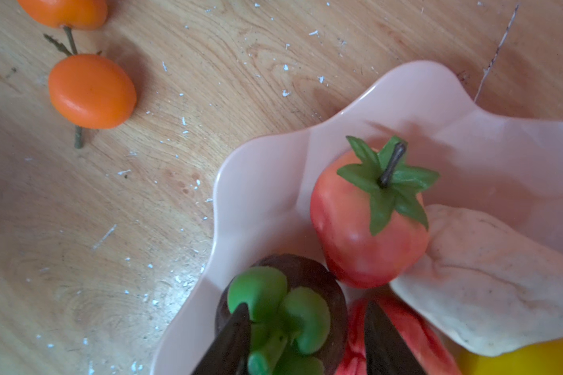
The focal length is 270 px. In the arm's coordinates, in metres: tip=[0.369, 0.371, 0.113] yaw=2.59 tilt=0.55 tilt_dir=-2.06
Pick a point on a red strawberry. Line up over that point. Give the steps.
Red strawberry: pixel (351, 237)
Where the gripper would land: (305, 307)
Gap right in the image ≈ 0.019 m
Gap up in the image ≈ 0.022 m
Image right, in the arm's axes = (cos(yaw), sin(yaw)) = (cos(2.59), sin(2.59)) = (-0.852, 0.524)
Image up, in the arm's axes = (-sin(yaw), cos(yaw)) = (-0.524, -0.852)
Move = gap right · image right + gap up · image up = 0.019 · (-0.852, 0.524) + 0.022 · (-0.524, -0.852) = (-0.028, -0.009) m
Target = tip + move = (0.369, 0.371) + (-0.028, -0.009) = (0.341, 0.362) m
Length of the move = √((-0.028)² + (-0.009)²) = 0.029 m
Lined up before the move (within 0.02 m)? 0.029 ≥ 0.02, so no
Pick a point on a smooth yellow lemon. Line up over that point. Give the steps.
Smooth yellow lemon: pixel (546, 373)
Where the gripper would land: (305, 307)
Gap right in the image ≈ 0.110 m
Gap up in the image ≈ -0.037 m
Image right, in the arm's axes = (cos(yaw), sin(yaw)) = (cos(2.59), sin(2.59)) = (-0.852, 0.524)
Image up, in the arm's axes = (-sin(yaw), cos(yaw)) = (-0.524, -0.852)
Move = gap right · image right + gap up · image up = 0.110 · (-0.852, 0.524) + (-0.037) · (-0.524, -0.852) = (-0.074, 0.089) m
Target = tip + move = (0.369, 0.371) + (-0.074, 0.089) = (0.295, 0.460) m
Length of the move = √((-0.074)² + 0.089²) = 0.116 m
Lined up before the move (within 0.02 m)? 0.116 ≥ 0.02, so no
